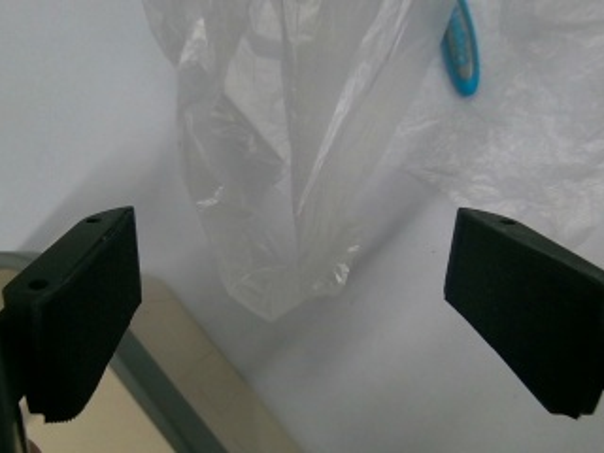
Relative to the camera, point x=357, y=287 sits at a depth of 0.194 metres.
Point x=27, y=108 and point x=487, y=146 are 0.243 metres apart.
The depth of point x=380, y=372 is 0.190 metres.
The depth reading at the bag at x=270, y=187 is 0.200 metres.
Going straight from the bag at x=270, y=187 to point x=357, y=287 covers 0.063 metres.
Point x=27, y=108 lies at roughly 0.219 metres from the camera.
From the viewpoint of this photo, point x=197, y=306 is 0.202 metres away.
